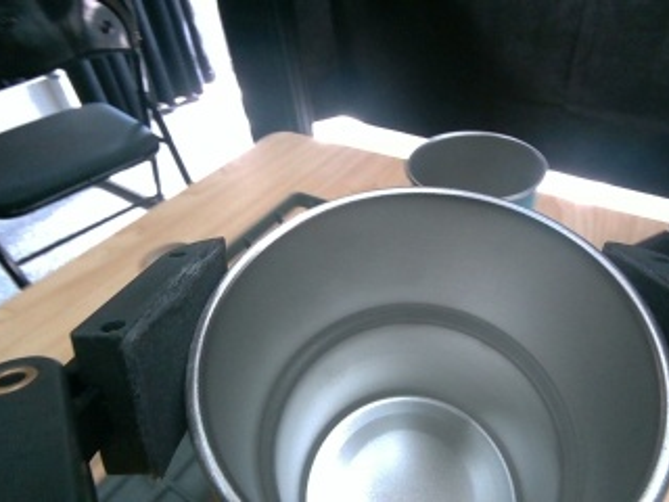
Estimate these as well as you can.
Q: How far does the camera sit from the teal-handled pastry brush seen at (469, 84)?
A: There isn't a teal-handled pastry brush in this view.
Q: Distance, point (410, 454) to point (55, 252)?
A: about 158.4 centimetres
Q: Give a pixel on the teal cup, and its distance along the optical axis in cm.
A: (475, 164), 30.8 centimetres
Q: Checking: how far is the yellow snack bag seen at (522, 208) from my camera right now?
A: I don't see a yellow snack bag.
